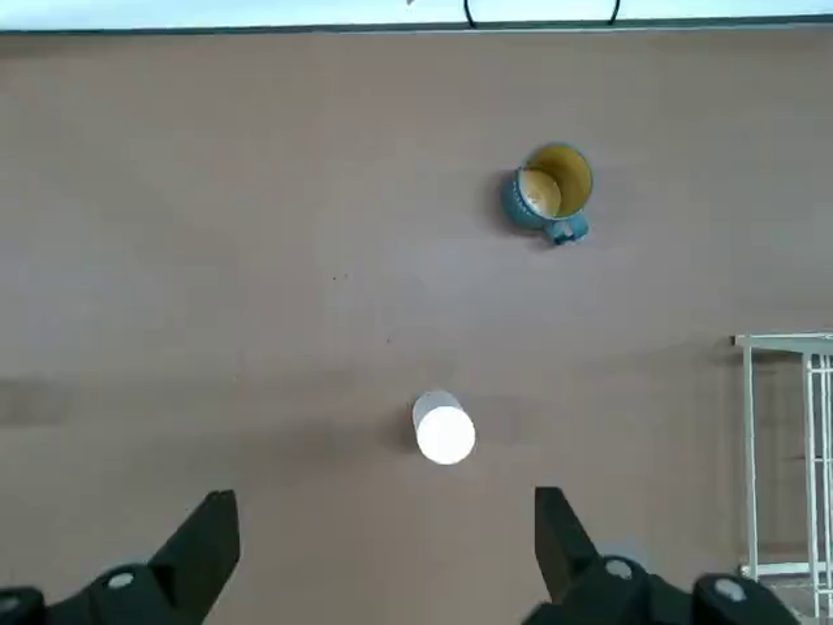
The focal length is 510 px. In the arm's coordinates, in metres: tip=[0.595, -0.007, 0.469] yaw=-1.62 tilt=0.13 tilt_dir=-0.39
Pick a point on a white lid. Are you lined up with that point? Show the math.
White lid: pixel (447, 435)
Where the gripper would land: (395, 363)
Offset right in the picture ≈ 0.049 m
Offset up in the picture ≈ -0.060 m
Picture right, in the arm's axes = (cos(yaw), sin(yaw)) = (cos(-1.62), sin(-1.62)) = (-0.049, -0.999)
Picture up, in the arm's axes = (-sin(yaw), cos(yaw)) = (0.999, -0.049)
Move = offset right · picture right + offset up · picture up = 0.049 · (-0.049, -0.999) + (-0.060) · (0.999, -0.049) = (-0.062, -0.046) m
Goal = tip + move = (0.595, -0.007) + (-0.062, -0.046) = (0.533, -0.053) m
Distance to move = √((-0.062)² + (-0.046)²) = 0.077 m
Lined up (within 0.02 m)? 0.077 ≥ 0.02, so no
